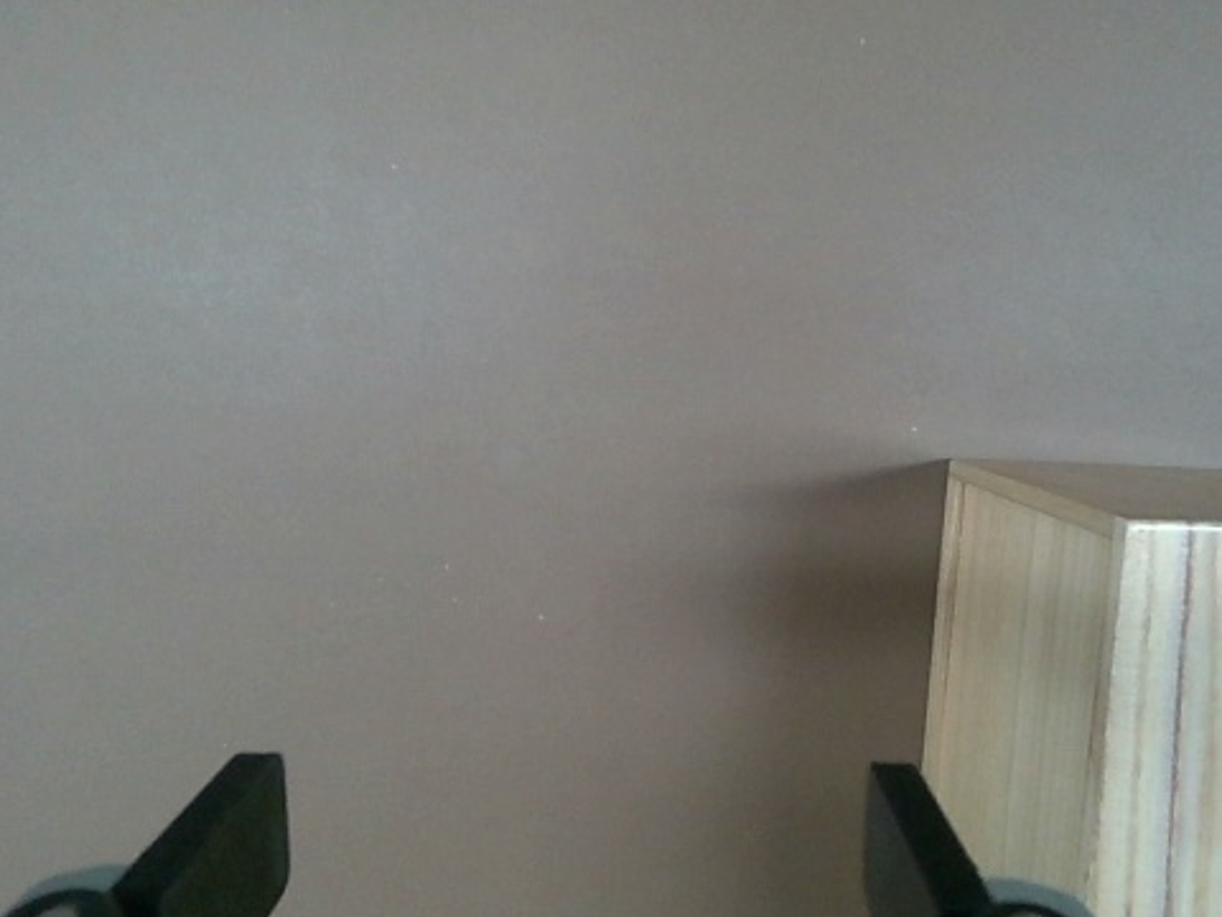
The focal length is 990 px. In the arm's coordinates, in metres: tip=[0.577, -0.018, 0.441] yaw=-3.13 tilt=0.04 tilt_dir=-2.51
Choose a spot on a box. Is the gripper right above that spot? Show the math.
Box: pixel (1205, 767)
Spot straight below the gripper: (598, 501)
Gap right in the image ≈ 0.259 m
Gap up in the image ≈ -0.095 m
Image right, in the arm's axes = (cos(yaw), sin(yaw)) = (cos(-3.13), sin(-3.13)) = (-1.000, -0.012)
Image up, in the arm's axes = (-sin(yaw), cos(yaw)) = (0.012, -1.000)
Move = gap right × image right + gap up × image up = 0.259 × (-1.000, -0.012) + (-0.095) × (0.012, -1.000) = (-0.260, 0.092) m
Target = tip + move = (0.577, -0.018) + (-0.260, 0.092) = (0.317, 0.074) m
Length of the move = √((-0.260)² + 0.092²) = 0.276 m
Lined up (within 0.02 m)? 0.276 ≥ 0.02, so no
